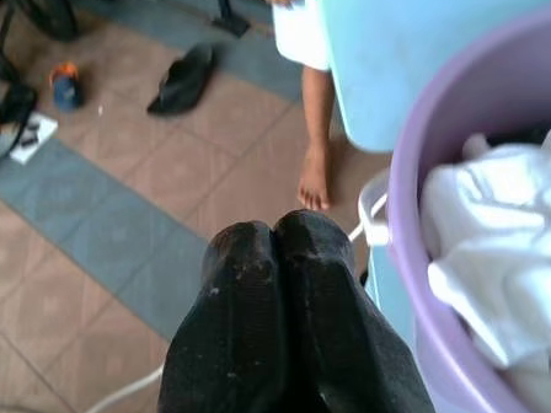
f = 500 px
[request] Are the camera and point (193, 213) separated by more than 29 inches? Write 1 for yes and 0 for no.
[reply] 1
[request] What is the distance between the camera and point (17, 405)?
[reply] Looking through the camera, point (17, 405) is about 33 inches away.
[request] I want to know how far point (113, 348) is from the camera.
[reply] The camera sees point (113, 348) at a depth of 34 inches.
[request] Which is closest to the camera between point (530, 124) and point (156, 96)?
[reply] Between point (530, 124) and point (156, 96), the one more in the foreground is point (530, 124).
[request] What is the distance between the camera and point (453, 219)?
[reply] By my estimate, point (453, 219) is 10 inches from the camera.
